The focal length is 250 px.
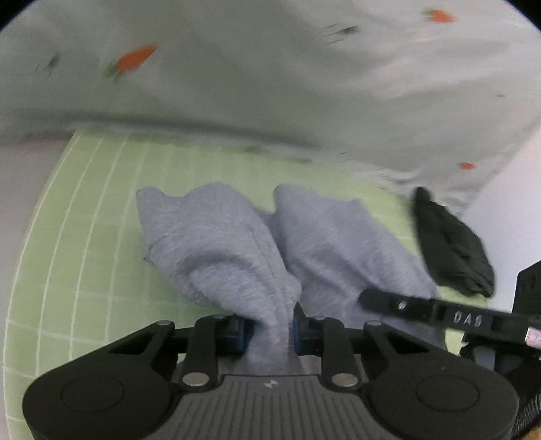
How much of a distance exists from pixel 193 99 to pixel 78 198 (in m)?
0.209

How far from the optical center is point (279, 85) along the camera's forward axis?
1.010 feet

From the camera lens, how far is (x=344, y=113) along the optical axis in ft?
1.230

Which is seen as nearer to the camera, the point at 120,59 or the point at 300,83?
the point at 120,59

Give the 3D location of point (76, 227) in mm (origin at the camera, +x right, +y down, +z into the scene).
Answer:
(-229, -22, 232)

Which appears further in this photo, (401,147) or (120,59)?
(401,147)

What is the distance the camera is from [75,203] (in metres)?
0.243

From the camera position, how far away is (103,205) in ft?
0.862

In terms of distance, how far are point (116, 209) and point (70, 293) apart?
0.393 feet

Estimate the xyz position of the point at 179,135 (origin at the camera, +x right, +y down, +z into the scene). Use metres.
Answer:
(-0.146, -0.179, 0.359)

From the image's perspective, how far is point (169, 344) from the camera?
8.1cm

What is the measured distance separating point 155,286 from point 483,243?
32.83 inches

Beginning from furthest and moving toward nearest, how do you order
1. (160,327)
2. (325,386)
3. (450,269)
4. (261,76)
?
(450,269) → (261,76) → (160,327) → (325,386)

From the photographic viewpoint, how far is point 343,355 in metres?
0.071

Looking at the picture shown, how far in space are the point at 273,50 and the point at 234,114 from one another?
125 mm

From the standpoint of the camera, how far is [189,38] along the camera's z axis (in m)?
0.212

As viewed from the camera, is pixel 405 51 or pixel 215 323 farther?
pixel 405 51

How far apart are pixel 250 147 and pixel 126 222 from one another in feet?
0.820

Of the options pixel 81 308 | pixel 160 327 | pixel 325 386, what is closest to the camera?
pixel 325 386

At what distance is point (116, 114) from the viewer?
0.284 m

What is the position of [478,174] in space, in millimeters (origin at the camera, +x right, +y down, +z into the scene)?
(667, -229, 572)

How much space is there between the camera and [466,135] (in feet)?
1.495

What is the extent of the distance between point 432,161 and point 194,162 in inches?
23.43
